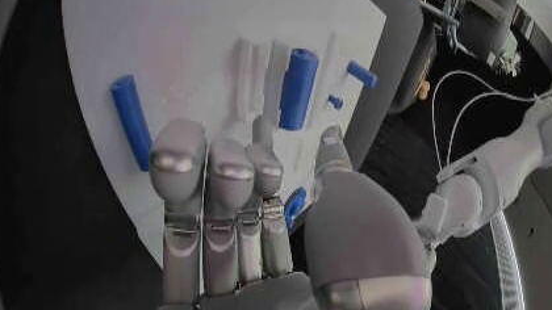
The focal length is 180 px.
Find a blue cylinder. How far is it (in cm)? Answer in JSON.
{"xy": [299, 80], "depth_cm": 13.7}
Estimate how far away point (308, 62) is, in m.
0.13
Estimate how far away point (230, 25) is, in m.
0.10
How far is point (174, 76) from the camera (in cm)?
9.2
